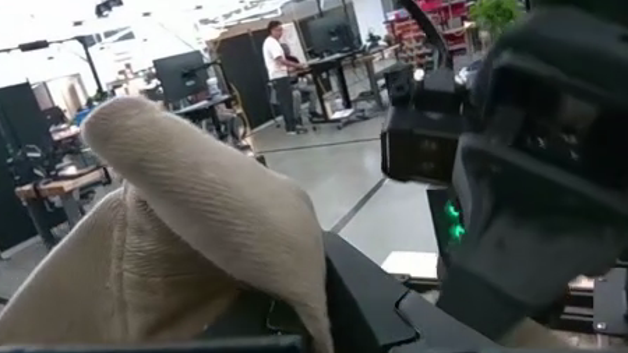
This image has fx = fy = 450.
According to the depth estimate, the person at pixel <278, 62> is 5.16 metres from the camera.
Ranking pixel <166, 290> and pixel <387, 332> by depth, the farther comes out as pixel <166, 290>.
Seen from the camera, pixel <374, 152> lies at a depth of 4.67 metres.
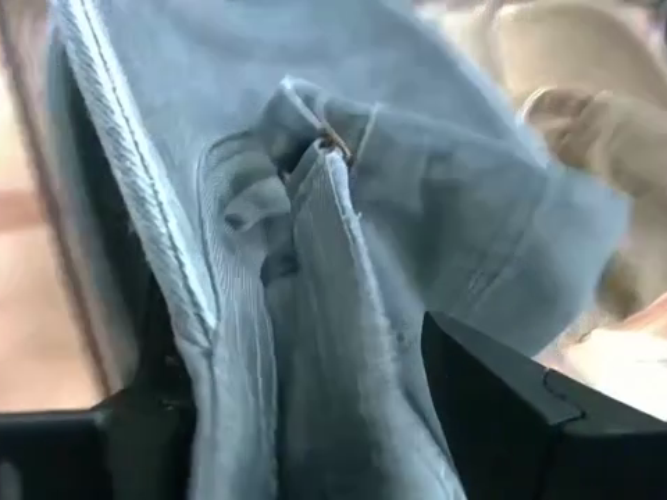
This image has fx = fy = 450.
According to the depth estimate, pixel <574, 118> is 0.27 metres from the camera.
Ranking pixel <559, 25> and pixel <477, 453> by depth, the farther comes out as pixel <559, 25>.
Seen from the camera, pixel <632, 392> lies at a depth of 0.43 metres.
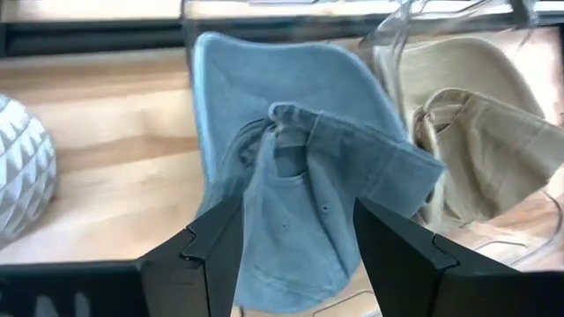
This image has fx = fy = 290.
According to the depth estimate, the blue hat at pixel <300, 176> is 0.25 metres from the camera.
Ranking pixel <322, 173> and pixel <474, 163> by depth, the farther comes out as pixel <474, 163>.
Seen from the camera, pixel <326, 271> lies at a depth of 0.23 metres.
